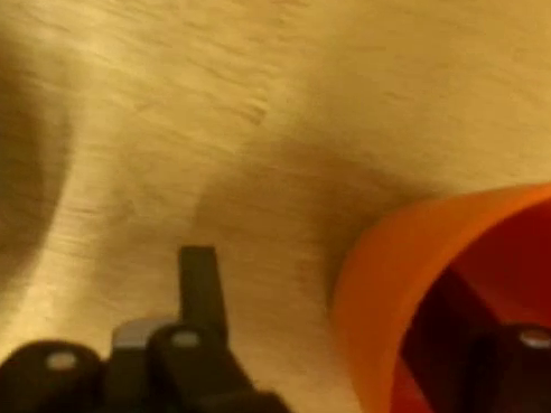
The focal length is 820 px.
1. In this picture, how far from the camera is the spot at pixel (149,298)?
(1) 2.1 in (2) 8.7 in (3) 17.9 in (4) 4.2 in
(2)
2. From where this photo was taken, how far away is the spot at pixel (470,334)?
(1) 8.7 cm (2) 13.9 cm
(2)
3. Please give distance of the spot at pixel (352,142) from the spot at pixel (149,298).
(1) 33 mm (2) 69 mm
(2)
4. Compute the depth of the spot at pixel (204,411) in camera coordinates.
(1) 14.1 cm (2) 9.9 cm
(2)
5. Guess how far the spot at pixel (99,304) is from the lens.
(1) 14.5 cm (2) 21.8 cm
(2)
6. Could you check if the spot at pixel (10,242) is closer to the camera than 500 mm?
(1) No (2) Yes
(2)
